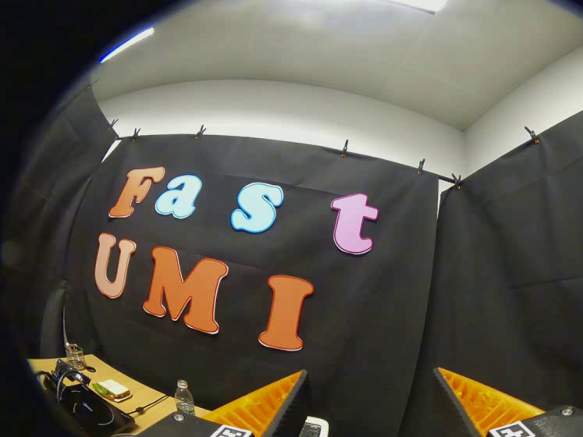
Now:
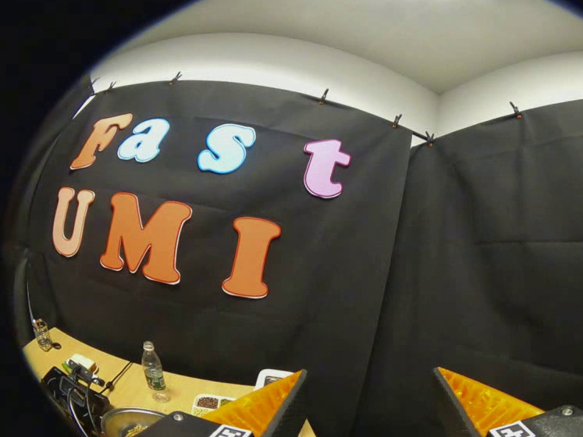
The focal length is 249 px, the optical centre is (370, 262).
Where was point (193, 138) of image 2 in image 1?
[225, 197]
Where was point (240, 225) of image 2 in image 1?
[275, 283]
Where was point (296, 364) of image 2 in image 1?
[331, 412]
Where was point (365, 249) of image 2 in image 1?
[402, 301]
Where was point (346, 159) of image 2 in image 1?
[374, 213]
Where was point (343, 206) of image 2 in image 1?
[374, 261]
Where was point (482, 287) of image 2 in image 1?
[519, 334]
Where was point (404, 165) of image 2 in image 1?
[434, 213]
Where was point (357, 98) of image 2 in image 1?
[379, 147]
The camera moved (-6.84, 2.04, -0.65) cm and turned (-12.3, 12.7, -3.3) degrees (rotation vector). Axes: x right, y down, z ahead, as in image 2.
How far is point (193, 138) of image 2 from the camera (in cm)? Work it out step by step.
Match in image 1: (225, 197)
Lens distortion: too large to triangulate
Depth ≈ 52.5 cm
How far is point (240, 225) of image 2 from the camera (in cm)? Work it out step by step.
Match in image 1: (275, 283)
Lens distortion: too large to triangulate
Depth ≈ 63.9 cm
